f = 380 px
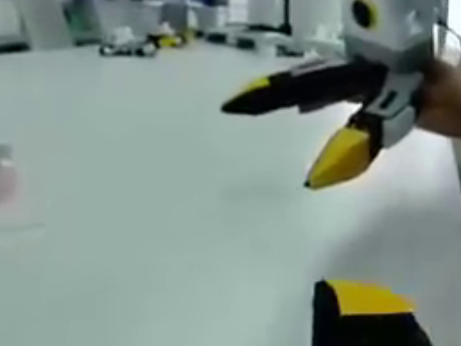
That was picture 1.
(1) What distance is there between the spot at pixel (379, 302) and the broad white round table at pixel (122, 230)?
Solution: about 21cm
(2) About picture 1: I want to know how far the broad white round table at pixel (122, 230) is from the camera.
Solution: about 27cm
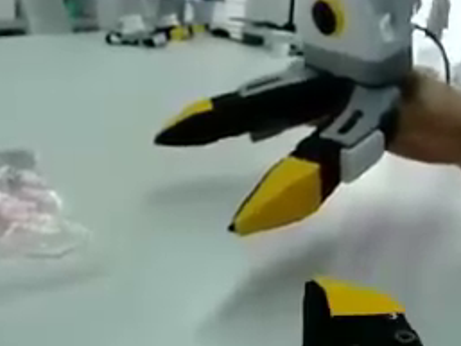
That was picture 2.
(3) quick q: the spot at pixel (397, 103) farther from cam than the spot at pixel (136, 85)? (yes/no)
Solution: no
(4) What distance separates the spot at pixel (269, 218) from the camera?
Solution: about 18cm
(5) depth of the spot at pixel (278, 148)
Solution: about 44cm
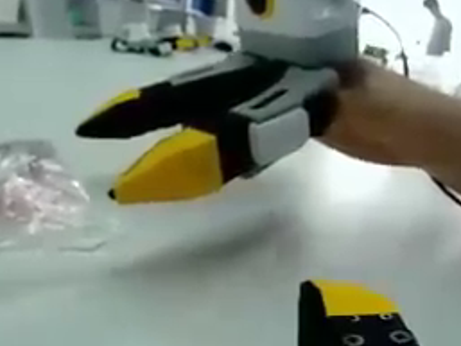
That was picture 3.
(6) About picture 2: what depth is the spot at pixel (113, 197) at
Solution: about 27cm
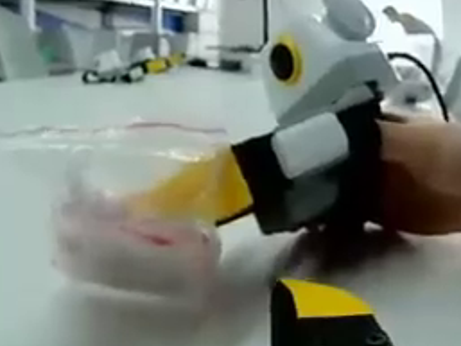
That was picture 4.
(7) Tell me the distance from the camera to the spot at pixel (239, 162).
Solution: about 17cm
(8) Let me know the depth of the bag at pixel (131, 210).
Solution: about 14cm
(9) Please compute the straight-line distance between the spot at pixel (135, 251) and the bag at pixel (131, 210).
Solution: about 2cm
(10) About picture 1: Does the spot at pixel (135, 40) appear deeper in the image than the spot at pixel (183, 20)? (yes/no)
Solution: no
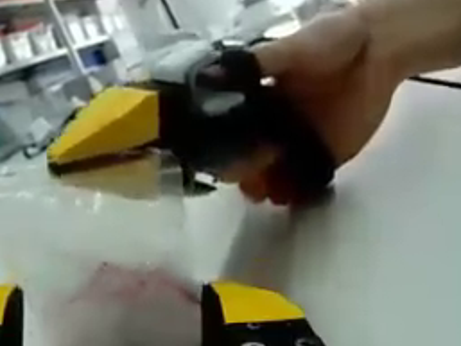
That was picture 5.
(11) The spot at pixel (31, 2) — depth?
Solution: about 278cm
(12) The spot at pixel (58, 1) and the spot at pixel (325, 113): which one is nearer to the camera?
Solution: the spot at pixel (325, 113)
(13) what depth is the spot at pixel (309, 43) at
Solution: about 20cm
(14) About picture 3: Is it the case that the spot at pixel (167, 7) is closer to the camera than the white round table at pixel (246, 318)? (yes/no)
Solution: no
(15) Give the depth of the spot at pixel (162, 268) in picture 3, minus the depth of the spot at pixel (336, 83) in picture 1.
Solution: -10cm
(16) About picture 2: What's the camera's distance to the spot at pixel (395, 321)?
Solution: about 10cm
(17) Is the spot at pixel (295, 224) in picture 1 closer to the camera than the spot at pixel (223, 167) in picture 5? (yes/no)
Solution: no
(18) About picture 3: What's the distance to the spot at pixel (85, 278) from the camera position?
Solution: about 17cm
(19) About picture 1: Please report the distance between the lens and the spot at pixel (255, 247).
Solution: about 28cm
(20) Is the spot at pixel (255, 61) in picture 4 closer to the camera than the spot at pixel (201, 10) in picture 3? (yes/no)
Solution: yes
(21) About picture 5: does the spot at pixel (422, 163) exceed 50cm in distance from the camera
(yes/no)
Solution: no
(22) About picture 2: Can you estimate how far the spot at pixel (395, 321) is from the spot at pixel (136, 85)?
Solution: about 57cm
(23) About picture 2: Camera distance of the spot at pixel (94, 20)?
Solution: about 227cm
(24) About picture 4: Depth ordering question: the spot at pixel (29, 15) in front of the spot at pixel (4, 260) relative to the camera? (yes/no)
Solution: no
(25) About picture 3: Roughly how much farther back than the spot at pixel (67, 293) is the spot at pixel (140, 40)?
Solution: about 84cm
